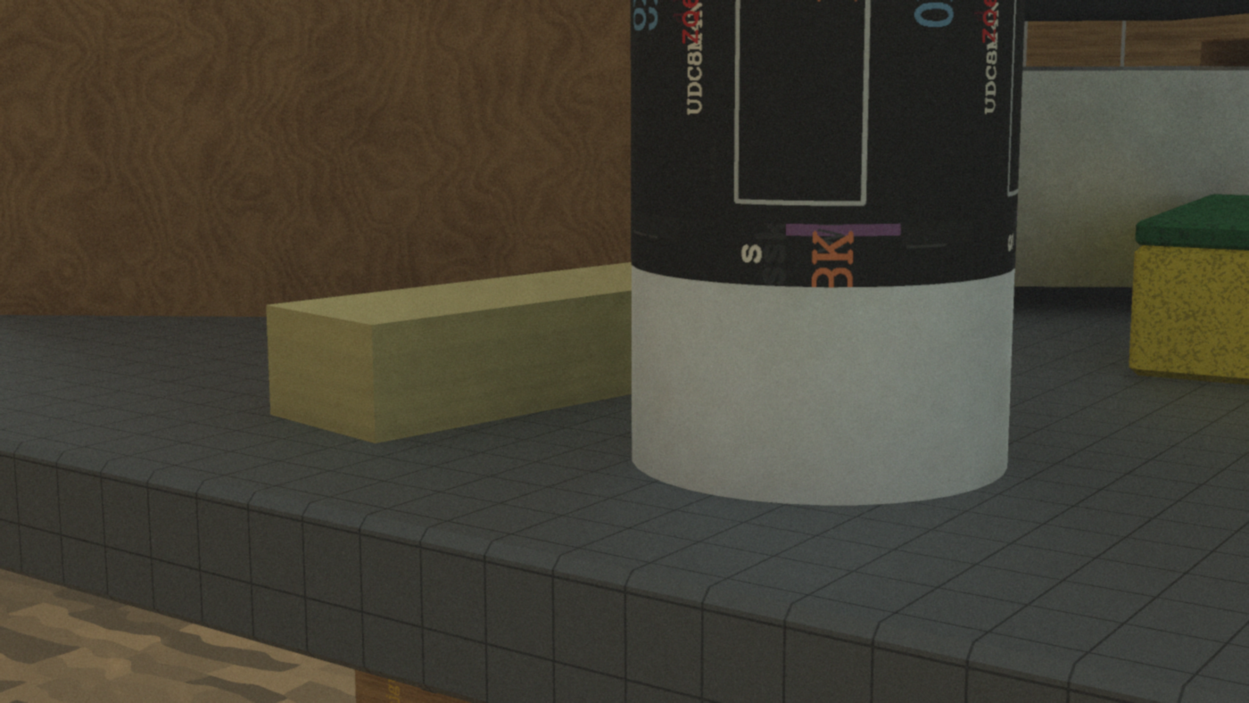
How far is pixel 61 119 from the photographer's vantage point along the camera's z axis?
1.718 ft

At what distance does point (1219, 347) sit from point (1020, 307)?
13.4cm

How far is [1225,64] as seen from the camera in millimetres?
918

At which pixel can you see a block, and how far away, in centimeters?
(451, 352), 36.4 centimeters

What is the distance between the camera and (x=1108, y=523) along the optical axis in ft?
0.953

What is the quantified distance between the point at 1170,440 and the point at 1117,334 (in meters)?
0.143

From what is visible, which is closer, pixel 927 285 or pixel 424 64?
pixel 927 285

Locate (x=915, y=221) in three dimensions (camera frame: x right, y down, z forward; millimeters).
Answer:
(52, -23, 296)

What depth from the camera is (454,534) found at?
285 mm

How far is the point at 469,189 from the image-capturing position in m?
0.519

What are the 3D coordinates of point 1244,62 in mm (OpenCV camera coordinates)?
(330, -154, 884)

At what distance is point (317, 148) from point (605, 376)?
0.551ft

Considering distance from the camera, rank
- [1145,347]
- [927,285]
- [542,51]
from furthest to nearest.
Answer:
[542,51], [1145,347], [927,285]

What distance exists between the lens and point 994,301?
0.311m

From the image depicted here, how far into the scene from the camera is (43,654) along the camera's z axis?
9.214ft

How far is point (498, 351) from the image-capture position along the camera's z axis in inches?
14.70

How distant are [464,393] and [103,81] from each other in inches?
8.66

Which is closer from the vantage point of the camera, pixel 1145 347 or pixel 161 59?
pixel 1145 347
